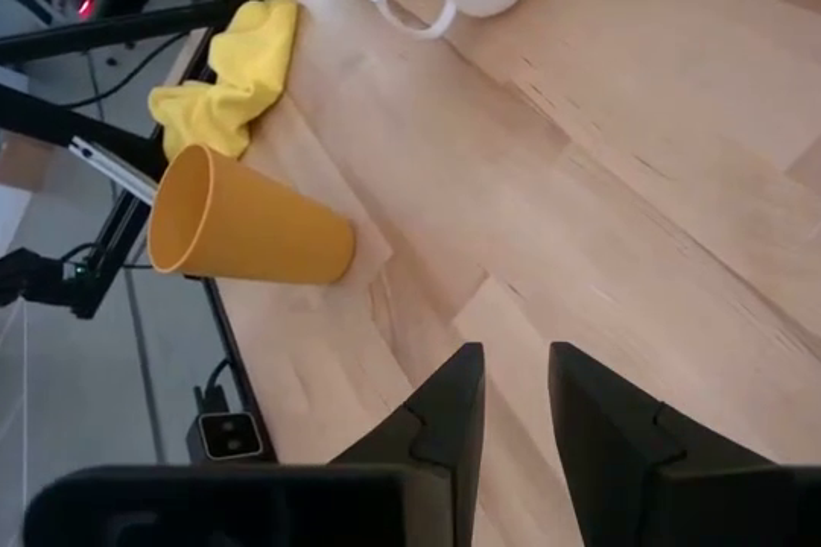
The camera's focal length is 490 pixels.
1. Please estimate how far the yellow-orange cup lies ahead of the gripper tips along its pointing axis. Use centimetres.
Approx. 20.4 centimetres
2. By how much, and which way, is the yellow-orange cup off to the side of the gripper? Use centimetres.
Left: 15.7 centimetres
